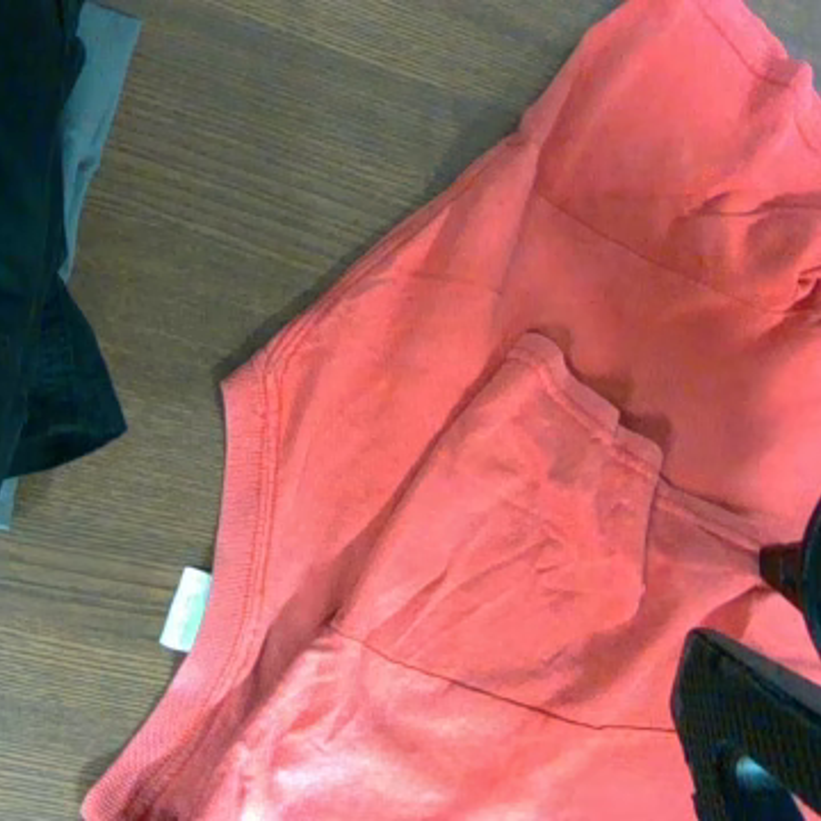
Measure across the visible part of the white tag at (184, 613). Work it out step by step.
Actual span ≈ 3.6 cm
Opposite edges: (172, 652), (200, 569)
Apparent span = √((200 − 172)² + (652 − 569)²) = 88 px
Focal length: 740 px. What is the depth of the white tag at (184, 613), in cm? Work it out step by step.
Depth = focal length × actual span ÷ apparent span = 740 × 3.6 ÷ 88 = 30.3 cm
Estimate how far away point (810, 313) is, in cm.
36.8
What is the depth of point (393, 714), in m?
0.319
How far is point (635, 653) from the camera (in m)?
0.341
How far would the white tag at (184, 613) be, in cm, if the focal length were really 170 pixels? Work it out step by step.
Depth = focal length × actual span ÷ apparent span = 170 × 3.6 ÷ 88 = 7.0 cm
